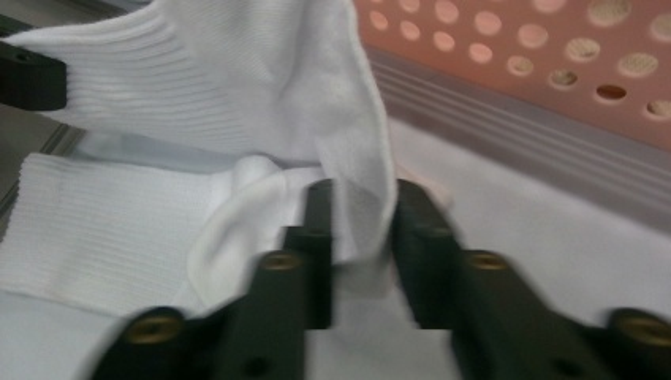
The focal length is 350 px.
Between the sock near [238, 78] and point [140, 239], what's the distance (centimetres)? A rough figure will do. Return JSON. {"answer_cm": 11}
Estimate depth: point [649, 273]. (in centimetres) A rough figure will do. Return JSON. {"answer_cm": 12}
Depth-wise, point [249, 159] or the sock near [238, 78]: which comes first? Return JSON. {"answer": "sock near [238, 78]"}
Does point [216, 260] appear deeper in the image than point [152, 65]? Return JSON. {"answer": true}
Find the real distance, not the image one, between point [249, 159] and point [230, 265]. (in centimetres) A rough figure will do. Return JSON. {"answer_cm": 4}
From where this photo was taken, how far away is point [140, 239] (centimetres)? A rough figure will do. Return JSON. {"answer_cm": 16}
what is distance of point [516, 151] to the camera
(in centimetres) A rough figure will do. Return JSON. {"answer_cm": 14}
